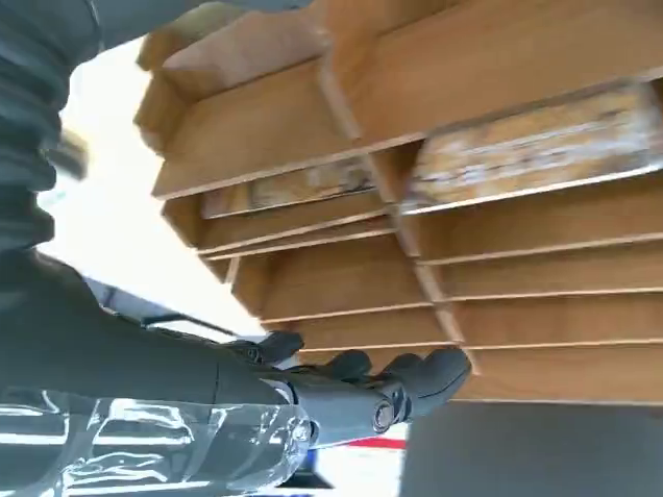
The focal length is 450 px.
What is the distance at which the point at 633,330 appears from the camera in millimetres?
166

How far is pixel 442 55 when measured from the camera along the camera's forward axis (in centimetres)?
14.5

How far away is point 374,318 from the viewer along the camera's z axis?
0.760 feet

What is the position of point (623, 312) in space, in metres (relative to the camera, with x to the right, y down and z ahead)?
(0.116, 0.025, 0.171)

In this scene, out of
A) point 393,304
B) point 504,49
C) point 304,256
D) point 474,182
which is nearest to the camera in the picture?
point 474,182

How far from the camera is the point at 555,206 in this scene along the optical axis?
154 millimetres

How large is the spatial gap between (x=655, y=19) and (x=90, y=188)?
1.193 feet

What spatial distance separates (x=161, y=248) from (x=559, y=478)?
0.386 metres

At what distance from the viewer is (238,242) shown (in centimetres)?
20.7

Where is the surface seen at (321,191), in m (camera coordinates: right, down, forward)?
(-0.004, -0.023, 0.182)

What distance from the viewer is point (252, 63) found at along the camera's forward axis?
0.648 ft

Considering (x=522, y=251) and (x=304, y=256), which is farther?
(x=304, y=256)

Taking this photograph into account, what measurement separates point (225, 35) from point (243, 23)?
0.011m

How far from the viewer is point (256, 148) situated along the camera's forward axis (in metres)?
0.176

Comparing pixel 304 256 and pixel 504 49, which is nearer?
pixel 504 49

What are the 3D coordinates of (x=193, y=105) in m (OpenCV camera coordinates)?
(-0.065, -0.068, 0.218)

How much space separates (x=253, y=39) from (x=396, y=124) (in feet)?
0.278

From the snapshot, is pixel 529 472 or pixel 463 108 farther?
pixel 529 472

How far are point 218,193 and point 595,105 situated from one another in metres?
0.155

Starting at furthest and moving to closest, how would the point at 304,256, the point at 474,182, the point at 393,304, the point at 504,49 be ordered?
the point at 304,256
the point at 393,304
the point at 504,49
the point at 474,182

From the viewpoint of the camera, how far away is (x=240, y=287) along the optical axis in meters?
0.241

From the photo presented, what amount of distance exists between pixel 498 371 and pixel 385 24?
16.2cm

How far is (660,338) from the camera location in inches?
6.33
